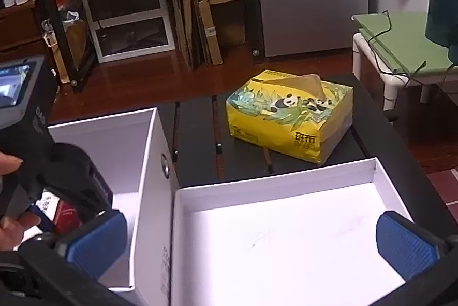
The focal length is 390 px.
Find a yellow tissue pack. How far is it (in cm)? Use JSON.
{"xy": [291, 117], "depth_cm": 44.6}
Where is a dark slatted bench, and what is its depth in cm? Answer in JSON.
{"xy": [198, 130], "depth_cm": 54.7}
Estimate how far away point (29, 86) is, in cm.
24.1
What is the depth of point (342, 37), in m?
1.764
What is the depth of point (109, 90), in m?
1.791
